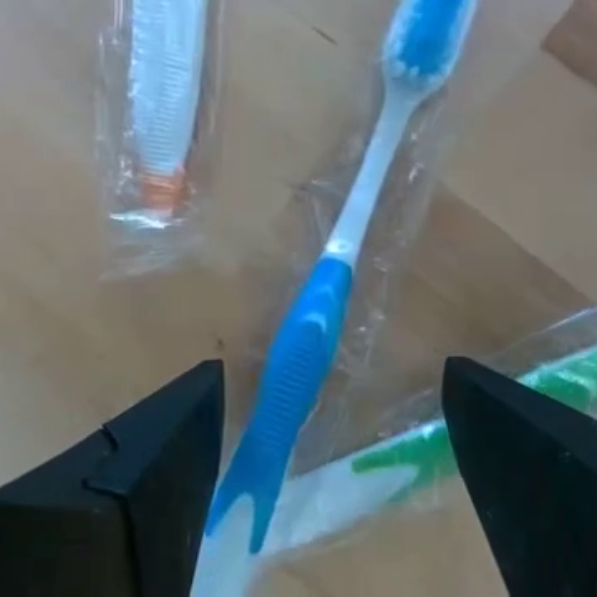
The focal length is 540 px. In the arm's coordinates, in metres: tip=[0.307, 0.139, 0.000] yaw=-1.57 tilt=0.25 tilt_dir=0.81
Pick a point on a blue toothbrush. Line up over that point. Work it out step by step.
Blue toothbrush: at (324, 299)
Spot straight below the gripper: (350, 376)
Gap right in the image ≈ -0.005 m
Gap up in the image ≈ 0.018 m
Image right, in the arm's axes = (cos(yaw), sin(yaw)) = (cos(-1.57), sin(-1.57)) = (0.001, -1.000)
Image up, in the arm's axes = (-sin(yaw), cos(yaw)) = (1.000, 0.001)
Move = gap right * image right + gap up * image up = -0.005 * (0.001, -1.000) + 0.018 * (1.000, 0.001) = (0.018, 0.005) m
New position = tip + move = (0.307, 0.139) + (0.018, 0.005) = (0.325, 0.144) m
Distance to move = sqrt(0.018^2 + 0.005^2) = 0.019 m
Lined up to begin with (within 0.02 m)? 0.019 < 0.02, so yes
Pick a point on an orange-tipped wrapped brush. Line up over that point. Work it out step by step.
Orange-tipped wrapped brush: at (153, 115)
Spot straight below the gripper: (350, 376)
Gap right in the image ≈ -0.040 m
Gap up in the image ≈ 0.053 m
Image right, in the arm's axes = (cos(yaw), sin(yaw)) = (cos(-1.57), sin(-1.57)) = (0.001, -1.000)
Image up, in the arm's axes = (-sin(yaw), cos(yaw)) = (1.000, 0.001)
Move = gap right * image right + gap up * image up = -0.040 * (0.001, -1.000) + 0.053 * (1.000, 0.001) = (0.053, 0.040) m
New position = tip + move = (0.307, 0.139) + (0.053, 0.040) = (0.360, 0.179) m
Distance to move = sqrt(0.053^2 + 0.040^2) = 0.066 m
Lined up to begin with (within 0.02 m)? 0.066 >= 0.02, so no
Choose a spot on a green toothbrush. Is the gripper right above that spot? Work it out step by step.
Green toothbrush: at (582, 382)
Spot straight below the gripper: (350, 376)
Gap right in the image ≈ 0.045 m
Gap up in the image ≈ 0.002 m
Image right, in the arm's axes = (cos(yaw), sin(yaw)) = (cos(-1.57), sin(-1.57)) = (0.001, -1.000)
Image up, in the arm's axes = (-sin(yaw), cos(yaw)) = (1.000, 0.001)
Move = gap right * image right + gap up * image up = 0.045 * (0.001, -1.000) + 0.002 * (1.000, 0.001) = (0.002, -0.045) m
New position = tip + move = (0.307, 0.139) + (0.002, -0.045) = (0.309, 0.094) m
Distance to move = sqrt(0.002^2 + (-0.045)^2) = 0.045 m
Lined up (within 0.02 m)? 0.045 >= 0.02, so no
